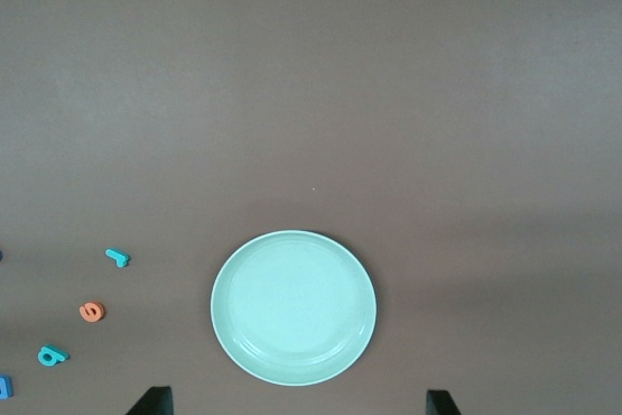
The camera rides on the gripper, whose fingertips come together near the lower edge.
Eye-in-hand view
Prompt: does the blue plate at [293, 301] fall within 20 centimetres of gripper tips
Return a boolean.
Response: False

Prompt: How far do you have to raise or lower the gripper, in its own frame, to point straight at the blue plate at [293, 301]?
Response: 5.7 centimetres down

